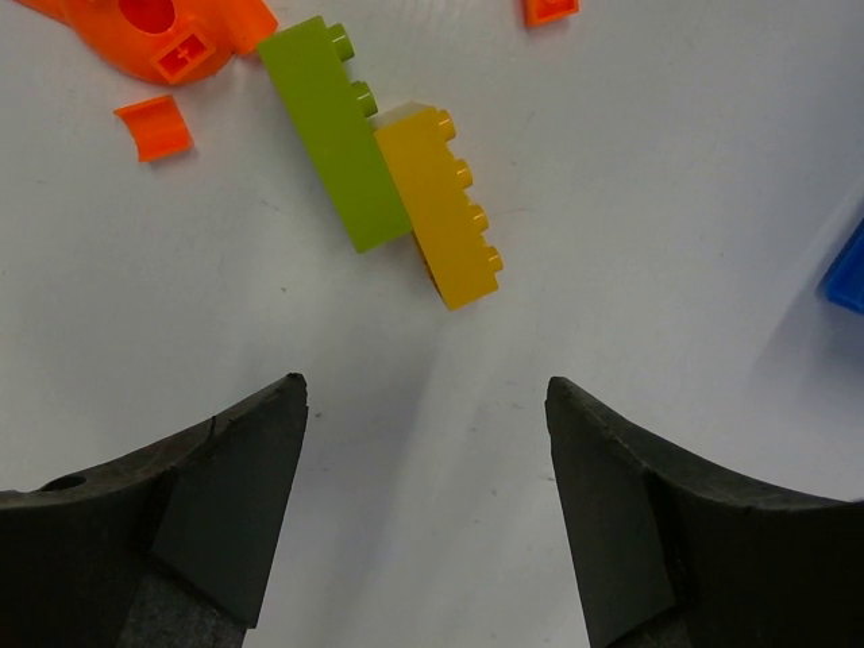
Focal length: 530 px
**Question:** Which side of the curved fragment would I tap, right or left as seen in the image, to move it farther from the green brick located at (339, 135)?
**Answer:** Right

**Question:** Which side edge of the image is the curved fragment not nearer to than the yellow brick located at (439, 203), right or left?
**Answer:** Right

